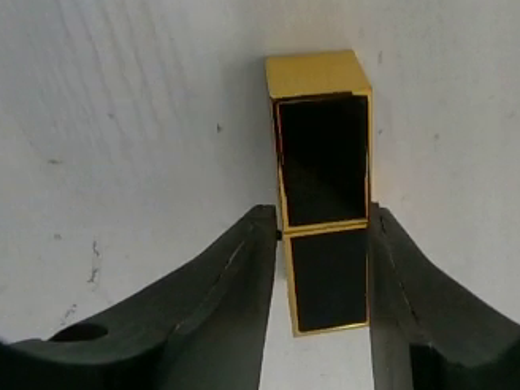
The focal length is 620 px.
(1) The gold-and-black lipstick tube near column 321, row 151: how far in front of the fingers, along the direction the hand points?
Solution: 0.9 cm or so.
